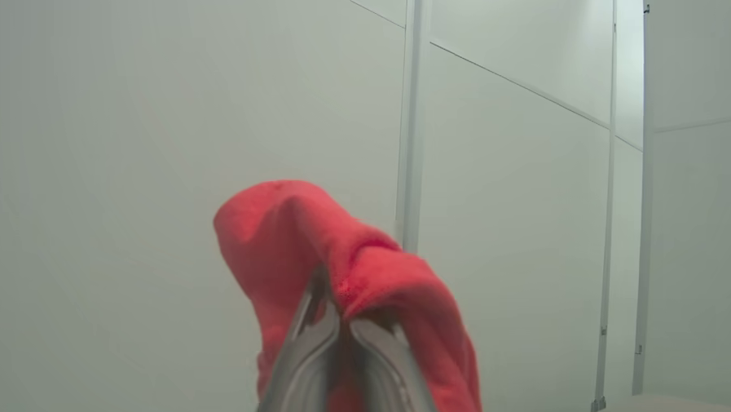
**Question:** Work out whether pixel [484, 170] or pixel [85, 43] is the more distant one. Format: JSON
**Answer:** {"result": "pixel [484, 170]"}

**Question:** Looking at this photo, what's the depth of pixel [587, 258] in inches? Format: JSON
**Answer:** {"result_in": 49.3}

**Question:** How much further from the camera does pixel [410, 9] appear to be than pixel [190, 396] in inches? Format: JSON
**Answer:** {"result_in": 8.7}

**Question:** Which has more distance from the camera: pixel [241, 101] or pixel [109, 17]? Format: JSON
**Answer:** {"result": "pixel [241, 101]"}

**Question:** Can you estimate how far pixel [484, 170] is from pixel [410, 9] in inches? Format: JSON
**Answer:** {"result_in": 15.0}

